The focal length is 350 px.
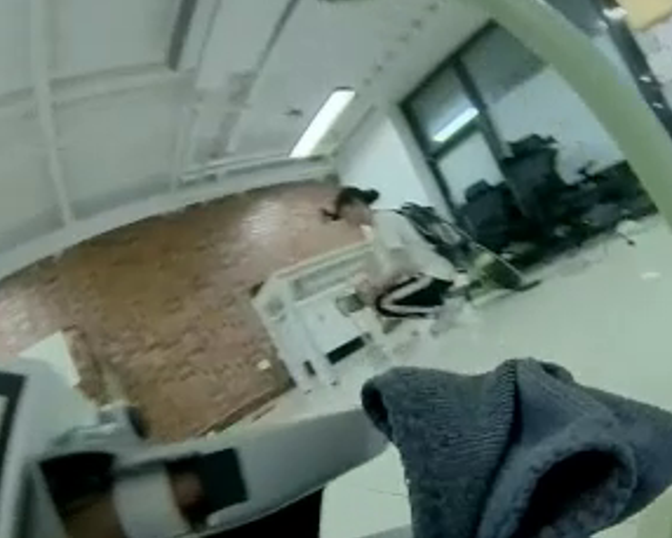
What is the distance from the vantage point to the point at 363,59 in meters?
3.890

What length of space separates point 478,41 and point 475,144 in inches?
45.50

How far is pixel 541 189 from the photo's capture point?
7.759 feet

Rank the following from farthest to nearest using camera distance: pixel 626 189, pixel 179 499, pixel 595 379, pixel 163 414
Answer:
pixel 163 414
pixel 626 189
pixel 595 379
pixel 179 499

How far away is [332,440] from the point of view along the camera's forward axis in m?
0.134

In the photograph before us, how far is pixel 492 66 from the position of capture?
3468 millimetres

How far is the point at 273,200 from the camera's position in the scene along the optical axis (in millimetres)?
4866

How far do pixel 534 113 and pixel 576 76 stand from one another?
392.0 cm

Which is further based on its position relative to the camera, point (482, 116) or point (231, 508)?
point (482, 116)

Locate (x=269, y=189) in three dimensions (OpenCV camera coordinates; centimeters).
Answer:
(-86.6, -101.3, 490.3)

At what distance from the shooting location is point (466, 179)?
160.24 inches

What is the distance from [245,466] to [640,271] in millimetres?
1163

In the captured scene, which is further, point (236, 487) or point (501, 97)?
point (501, 97)

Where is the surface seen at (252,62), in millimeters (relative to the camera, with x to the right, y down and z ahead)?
(-810, -1773, 3185)

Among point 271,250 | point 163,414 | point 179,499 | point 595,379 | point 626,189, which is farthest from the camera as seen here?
point 271,250

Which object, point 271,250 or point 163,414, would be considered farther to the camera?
point 271,250

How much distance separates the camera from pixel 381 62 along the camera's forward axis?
13.113 feet

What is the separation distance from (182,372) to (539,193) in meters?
3.626

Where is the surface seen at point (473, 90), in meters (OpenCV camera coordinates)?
(1.360, -2.060, 3.726)

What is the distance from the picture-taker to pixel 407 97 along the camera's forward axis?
4558mm

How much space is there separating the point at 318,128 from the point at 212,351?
258.9cm

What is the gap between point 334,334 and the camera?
4143 mm

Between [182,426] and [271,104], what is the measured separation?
3.320m
